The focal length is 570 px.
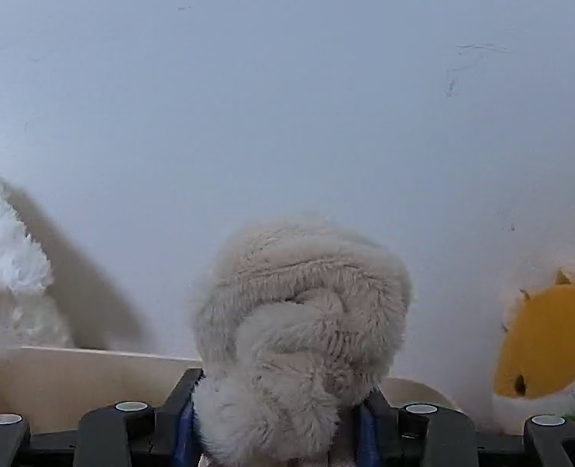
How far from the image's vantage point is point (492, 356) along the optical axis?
0.387 meters

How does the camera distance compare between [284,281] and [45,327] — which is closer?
[284,281]

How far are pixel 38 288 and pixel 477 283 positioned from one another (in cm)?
27.9

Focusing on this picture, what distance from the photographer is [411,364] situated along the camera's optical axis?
0.405 m

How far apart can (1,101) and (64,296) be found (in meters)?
0.165

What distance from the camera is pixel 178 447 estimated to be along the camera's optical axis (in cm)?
9.6

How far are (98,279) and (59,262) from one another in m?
0.036

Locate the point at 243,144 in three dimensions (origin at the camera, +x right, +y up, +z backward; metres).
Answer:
(-0.027, 0.055, -0.353)

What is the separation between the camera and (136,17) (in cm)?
32.7

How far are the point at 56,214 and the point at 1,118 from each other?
8.4 centimetres

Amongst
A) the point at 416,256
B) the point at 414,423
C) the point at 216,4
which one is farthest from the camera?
the point at 416,256

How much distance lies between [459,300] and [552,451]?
30.4cm

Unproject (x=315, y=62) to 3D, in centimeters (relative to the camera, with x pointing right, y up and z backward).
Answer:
(1.6, 9.7, -32.0)

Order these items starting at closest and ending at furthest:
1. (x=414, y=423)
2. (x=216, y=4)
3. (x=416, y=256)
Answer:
(x=414, y=423)
(x=216, y=4)
(x=416, y=256)

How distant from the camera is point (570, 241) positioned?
33.5 centimetres

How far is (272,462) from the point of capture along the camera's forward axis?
0.344ft

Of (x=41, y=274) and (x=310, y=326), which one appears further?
(x=41, y=274)

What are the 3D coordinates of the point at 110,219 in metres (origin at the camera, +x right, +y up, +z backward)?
(-0.126, 0.010, -0.400)

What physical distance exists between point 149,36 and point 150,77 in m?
0.026

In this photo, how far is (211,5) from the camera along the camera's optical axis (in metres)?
0.315

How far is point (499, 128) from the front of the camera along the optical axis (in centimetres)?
31.4

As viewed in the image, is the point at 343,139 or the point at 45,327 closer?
the point at 343,139

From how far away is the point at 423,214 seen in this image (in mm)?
350
